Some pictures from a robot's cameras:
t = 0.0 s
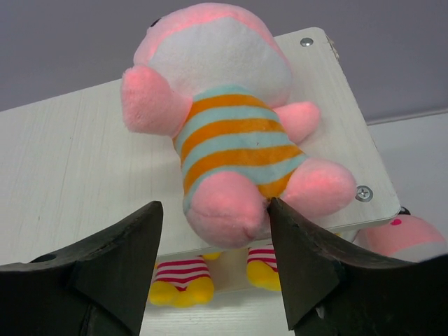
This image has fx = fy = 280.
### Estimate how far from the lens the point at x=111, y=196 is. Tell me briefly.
Close to 22.6 cm.

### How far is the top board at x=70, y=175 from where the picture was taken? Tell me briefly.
Roughly 24.8 cm.

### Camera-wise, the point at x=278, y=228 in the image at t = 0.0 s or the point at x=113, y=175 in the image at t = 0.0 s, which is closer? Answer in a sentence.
Pretty sure it's the point at x=278, y=228 in the image at t = 0.0 s.

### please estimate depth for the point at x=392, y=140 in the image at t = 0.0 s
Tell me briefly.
Close to 56.0 cm.

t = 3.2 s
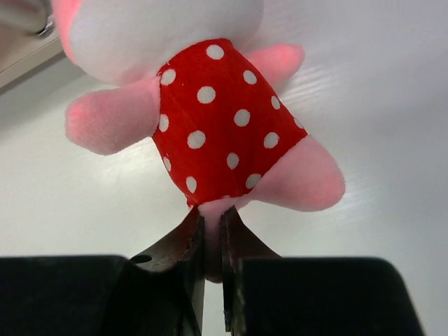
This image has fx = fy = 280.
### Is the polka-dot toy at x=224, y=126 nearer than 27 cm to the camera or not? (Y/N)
Y.

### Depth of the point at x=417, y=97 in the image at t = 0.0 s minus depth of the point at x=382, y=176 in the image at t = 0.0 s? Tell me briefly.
About 35.9 cm further away.

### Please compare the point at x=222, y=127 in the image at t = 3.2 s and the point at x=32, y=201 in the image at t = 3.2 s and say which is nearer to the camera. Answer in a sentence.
That's the point at x=222, y=127 in the image at t = 3.2 s.

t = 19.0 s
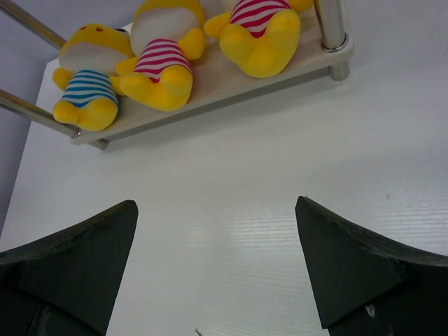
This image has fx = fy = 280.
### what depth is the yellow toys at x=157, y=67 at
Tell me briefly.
Around 35.8 cm.

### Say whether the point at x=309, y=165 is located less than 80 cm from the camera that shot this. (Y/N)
Y.

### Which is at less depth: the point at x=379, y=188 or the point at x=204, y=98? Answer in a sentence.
It looks like the point at x=379, y=188 is nearer.

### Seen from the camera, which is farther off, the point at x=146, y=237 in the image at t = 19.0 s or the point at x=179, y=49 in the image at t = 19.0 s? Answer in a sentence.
The point at x=146, y=237 in the image at t = 19.0 s is the farther one.

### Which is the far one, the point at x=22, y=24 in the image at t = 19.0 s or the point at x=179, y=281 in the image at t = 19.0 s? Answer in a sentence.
The point at x=22, y=24 in the image at t = 19.0 s lies farther out.

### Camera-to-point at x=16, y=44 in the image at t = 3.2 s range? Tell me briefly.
18.0 cm, roughly.

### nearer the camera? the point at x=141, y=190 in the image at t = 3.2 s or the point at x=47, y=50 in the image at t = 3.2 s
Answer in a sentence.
The point at x=47, y=50 in the image at t = 3.2 s is closer to the camera.

